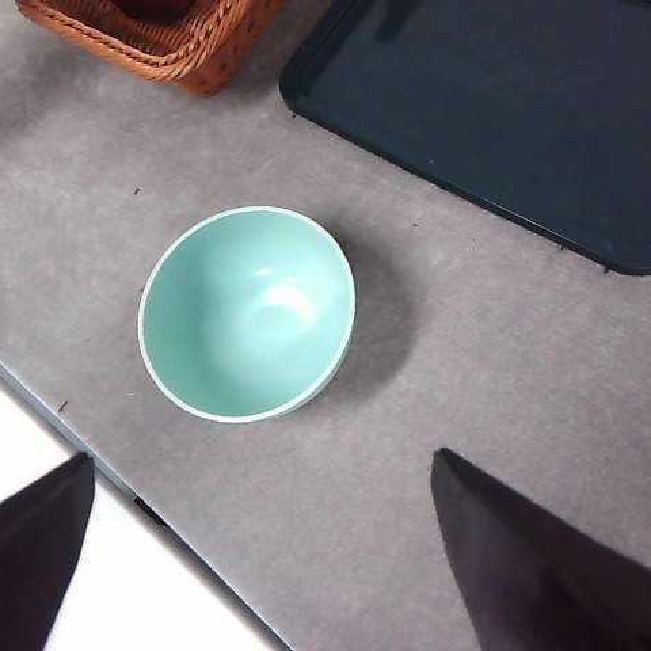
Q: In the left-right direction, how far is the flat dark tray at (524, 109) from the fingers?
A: For the fingers to line up with the flat dark tray at (524, 109), the hand should shift 153 mm to the right.
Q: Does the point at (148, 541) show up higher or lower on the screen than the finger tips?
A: The point at (148, 541) is lower in the picture.
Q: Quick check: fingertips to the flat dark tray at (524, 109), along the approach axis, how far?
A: The forward distance from the fingertips along the gripper's pointing direction to the flat dark tray at (524, 109) is 278 mm.
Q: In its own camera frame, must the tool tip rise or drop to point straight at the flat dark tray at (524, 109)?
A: To be aimed dead at the flat dark tray at (524, 109), I should move in my camera view up.
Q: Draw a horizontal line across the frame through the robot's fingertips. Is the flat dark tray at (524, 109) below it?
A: No.
